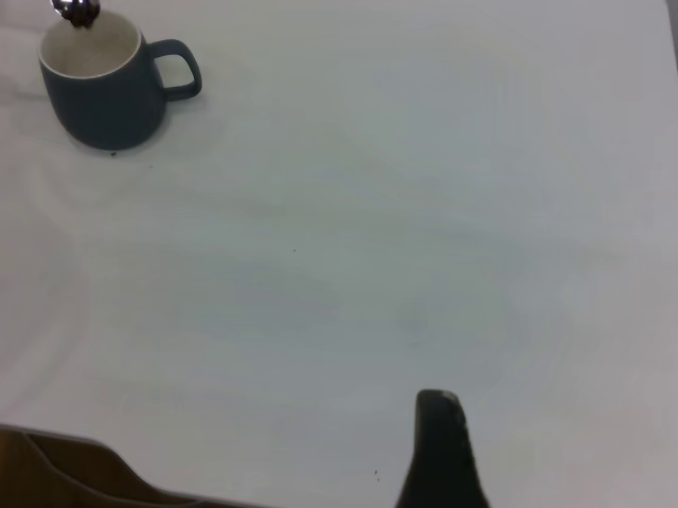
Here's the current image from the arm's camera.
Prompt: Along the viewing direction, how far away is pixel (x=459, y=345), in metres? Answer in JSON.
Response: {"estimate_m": 0.50}

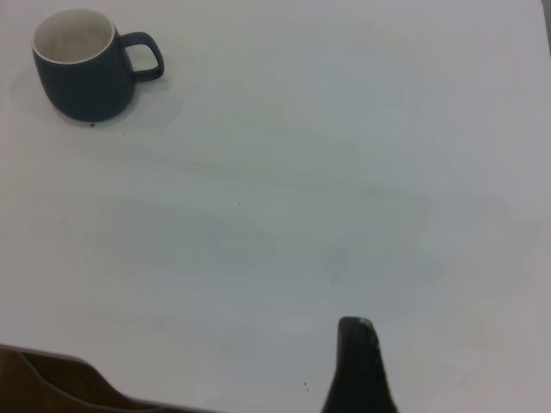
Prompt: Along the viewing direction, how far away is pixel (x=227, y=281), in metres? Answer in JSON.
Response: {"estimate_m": 0.50}

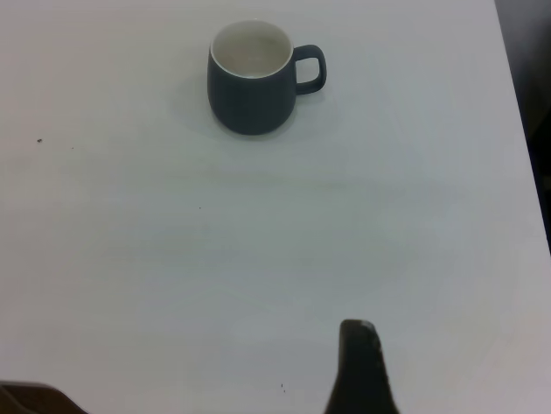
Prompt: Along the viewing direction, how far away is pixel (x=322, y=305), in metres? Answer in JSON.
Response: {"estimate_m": 0.49}

